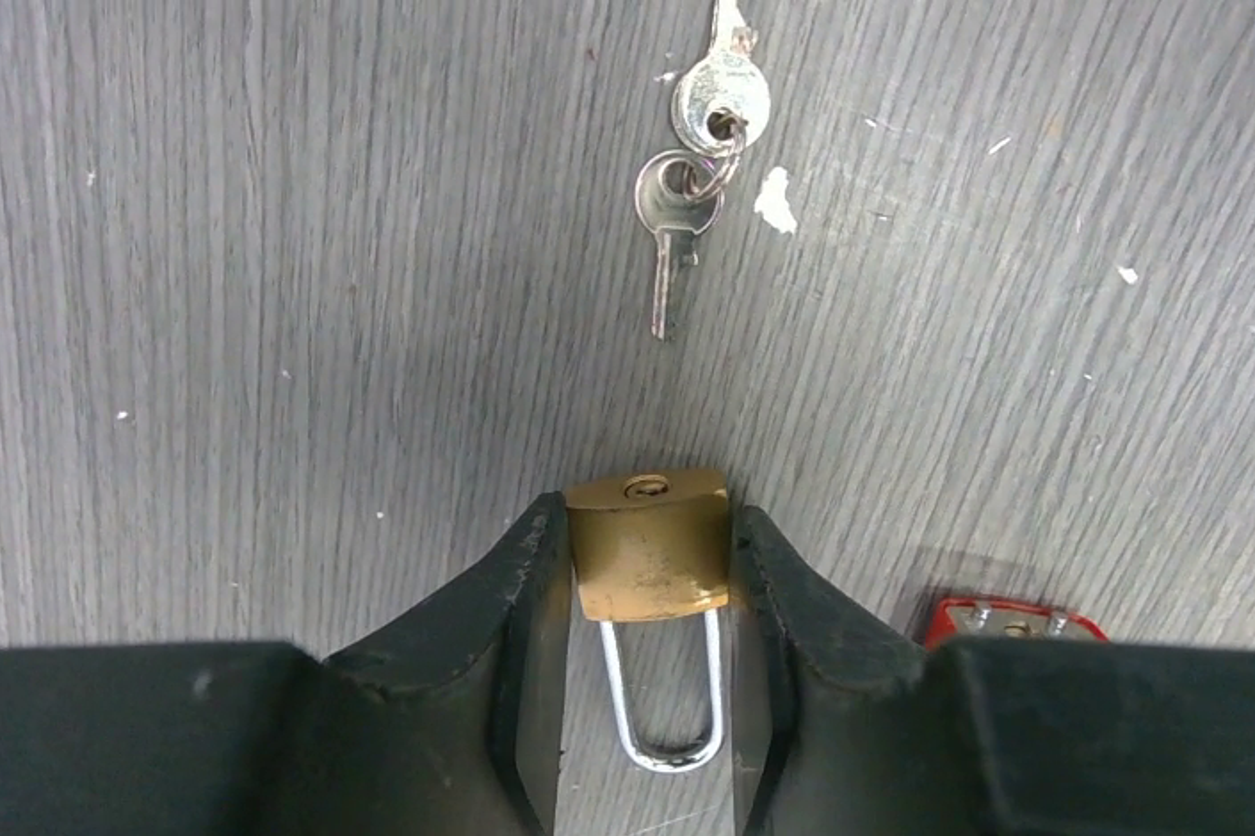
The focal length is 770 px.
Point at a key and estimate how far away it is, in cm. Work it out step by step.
Position in the image: (720, 96)
Opposite edges: (693, 66), (770, 100)
Size in pixels = √((770 - 693)² + (100 - 66)²) = 84 px
True size ≈ 1.3 cm
Distance from the camera = focal length × true size / size in pixels = 770 × 1.3 / 84 = 11.9 cm
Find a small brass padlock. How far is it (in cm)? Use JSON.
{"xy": [647, 516], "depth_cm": 13.6}
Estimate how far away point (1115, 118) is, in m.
0.124
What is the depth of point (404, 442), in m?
0.148
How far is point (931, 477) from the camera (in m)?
0.147
